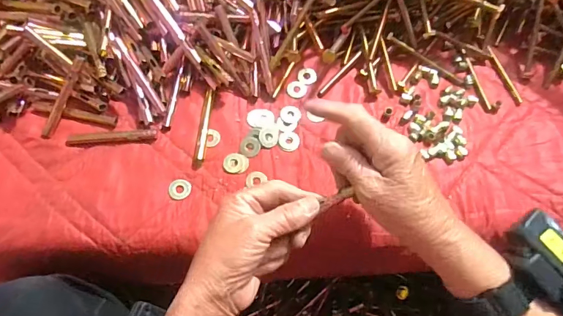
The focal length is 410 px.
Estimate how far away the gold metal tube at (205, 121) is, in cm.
43.6
